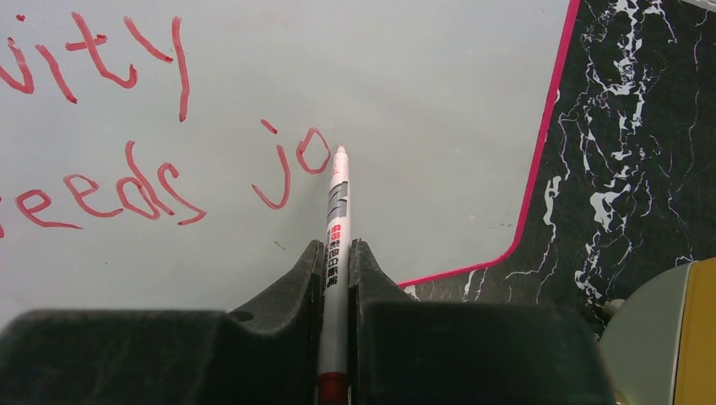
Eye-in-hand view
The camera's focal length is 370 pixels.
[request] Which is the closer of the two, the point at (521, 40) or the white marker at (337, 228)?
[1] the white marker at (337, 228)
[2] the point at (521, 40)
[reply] 1
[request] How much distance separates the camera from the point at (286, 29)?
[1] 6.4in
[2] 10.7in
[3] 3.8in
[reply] 1
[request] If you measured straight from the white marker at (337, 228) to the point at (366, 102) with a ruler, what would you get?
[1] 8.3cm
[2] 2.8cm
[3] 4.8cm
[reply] 1
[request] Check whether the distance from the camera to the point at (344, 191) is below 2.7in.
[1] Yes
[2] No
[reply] 2
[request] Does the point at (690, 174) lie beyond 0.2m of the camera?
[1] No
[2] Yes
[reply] 2
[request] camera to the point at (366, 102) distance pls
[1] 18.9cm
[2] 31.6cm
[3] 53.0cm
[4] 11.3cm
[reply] 1
